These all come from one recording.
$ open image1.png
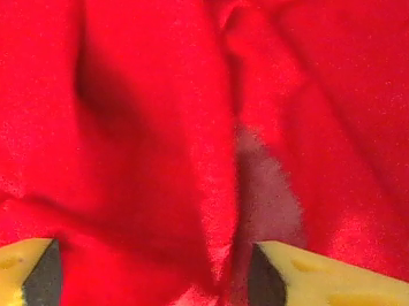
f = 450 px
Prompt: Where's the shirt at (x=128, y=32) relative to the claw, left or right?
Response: The shirt at (x=128, y=32) is positioned to the gripper's left.

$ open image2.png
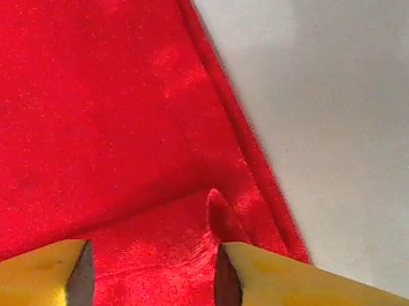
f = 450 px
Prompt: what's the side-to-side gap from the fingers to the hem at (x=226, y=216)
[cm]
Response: The left/right gap between the gripper fingers and the hem at (x=226, y=216) measures 2.0 centimetres right.

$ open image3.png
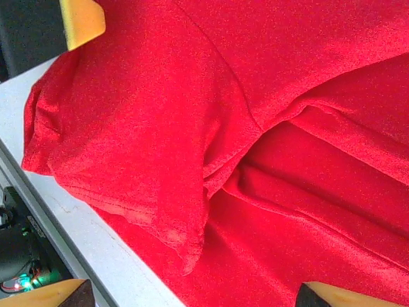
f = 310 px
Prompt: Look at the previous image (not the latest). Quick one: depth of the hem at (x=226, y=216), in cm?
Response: Looking through the camera, the hem at (x=226, y=216) is about 12.3 centimetres away.

